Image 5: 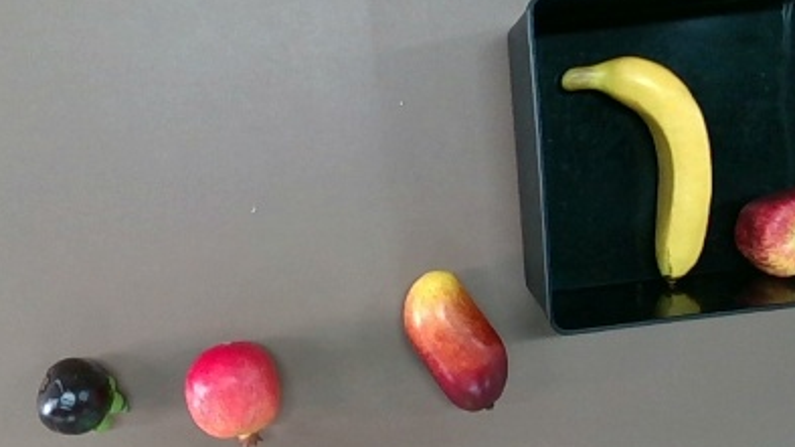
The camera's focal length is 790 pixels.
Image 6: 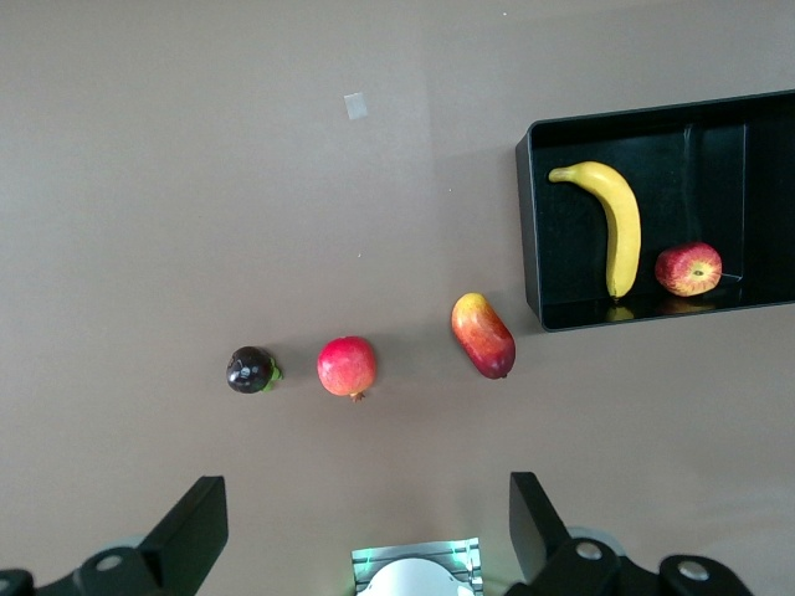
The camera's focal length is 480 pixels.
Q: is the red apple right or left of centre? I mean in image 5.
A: right
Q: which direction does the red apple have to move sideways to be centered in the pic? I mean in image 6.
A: left
